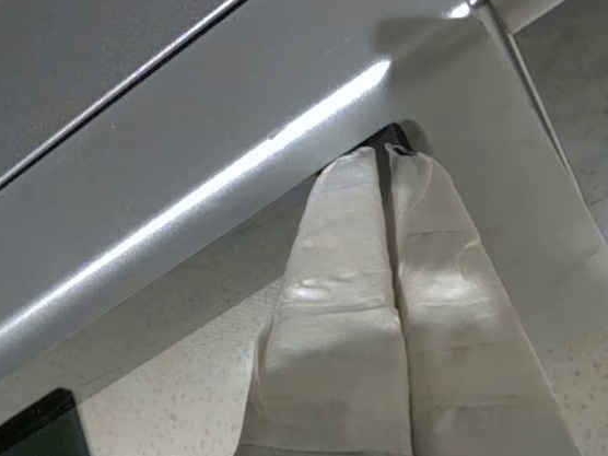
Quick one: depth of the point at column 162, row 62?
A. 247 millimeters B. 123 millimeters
B. 123 millimeters
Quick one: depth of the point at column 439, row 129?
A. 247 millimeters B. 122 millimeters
B. 122 millimeters
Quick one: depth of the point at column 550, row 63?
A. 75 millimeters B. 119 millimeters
B. 119 millimeters
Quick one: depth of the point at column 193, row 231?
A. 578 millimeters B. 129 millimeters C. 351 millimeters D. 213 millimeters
B. 129 millimeters
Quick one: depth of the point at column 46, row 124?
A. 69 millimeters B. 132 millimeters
B. 132 millimeters
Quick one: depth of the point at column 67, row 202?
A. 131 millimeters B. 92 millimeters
A. 131 millimeters
